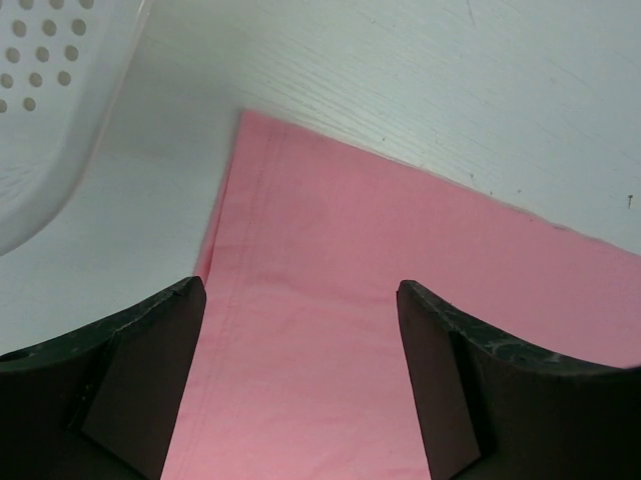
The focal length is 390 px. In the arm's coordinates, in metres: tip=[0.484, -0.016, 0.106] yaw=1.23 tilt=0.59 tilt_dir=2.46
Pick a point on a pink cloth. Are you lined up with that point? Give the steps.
Pink cloth: pixel (298, 392)
Going straight down, the gripper lands at: (272, 224)
Gap right in the image ≈ 0.013 m
Gap up in the image ≈ -0.127 m
Image right, in the arm's axes = (cos(yaw), sin(yaw)) = (cos(1.23), sin(1.23)) = (0.334, 0.942)
Image up, in the arm's axes = (-sin(yaw), cos(yaw)) = (-0.942, 0.334)
Move = gap right * image right + gap up * image up = 0.013 * (0.334, 0.942) + (-0.127) * (-0.942, 0.334) = (0.124, -0.030) m
Goal = tip + move = (0.484, -0.016) + (0.124, -0.030) = (0.608, -0.046) m
Length of the move = sqrt(0.124^2 + (-0.030)^2) = 0.128 m
Lined up (within 0.02 m)? 0.128 >= 0.02, so no
